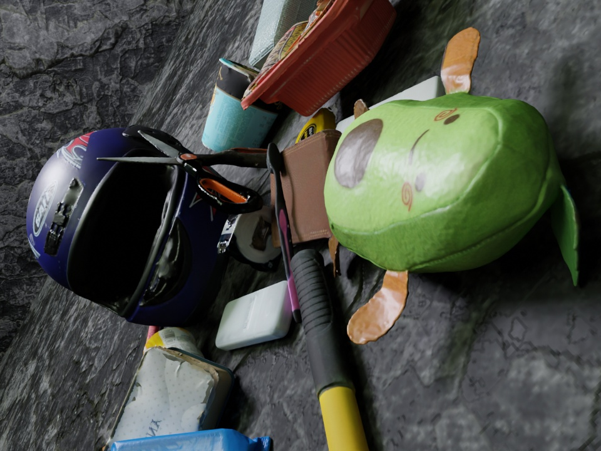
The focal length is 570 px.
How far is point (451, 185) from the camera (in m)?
0.343
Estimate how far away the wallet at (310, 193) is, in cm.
56.5
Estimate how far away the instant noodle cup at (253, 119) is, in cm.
81.1
